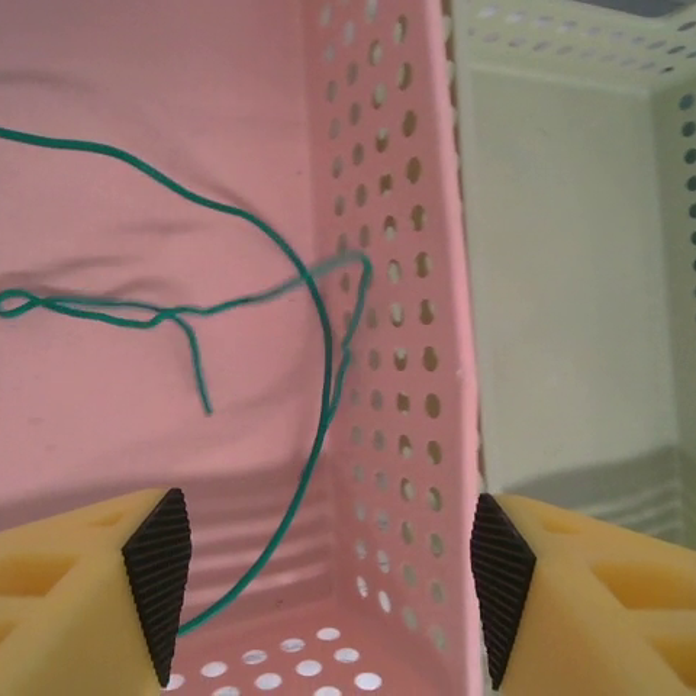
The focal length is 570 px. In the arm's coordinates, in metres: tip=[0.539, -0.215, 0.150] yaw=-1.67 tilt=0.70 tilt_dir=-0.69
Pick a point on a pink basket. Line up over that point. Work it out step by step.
Pink basket: at (297, 112)
Going straight down, the gripper lands at: (190, 443)
Offset right in the picture ~ 0.039 m
Offset up in the picture ~ 0.133 m
Picture right, in the arm's axes = (cos(yaw), sin(yaw)) = (cos(-1.67), sin(-1.67)) = (-0.099, -0.995)
Picture up, in the arm's axes = (-sin(yaw), cos(yaw)) = (0.995, -0.099)
Move = offset right * picture right + offset up * picture up = 0.039 * (-0.099, -0.995) + 0.133 * (0.995, -0.099) = (0.128, -0.052) m
Target = tip + move = (0.539, -0.215) + (0.128, -0.052) = (0.667, -0.267) m
Length of the move = sqrt(0.128**2 + (-0.052)**2) = 0.138 m
Lined up before the move (within 0.02 m)? 0.138 >= 0.02, so no
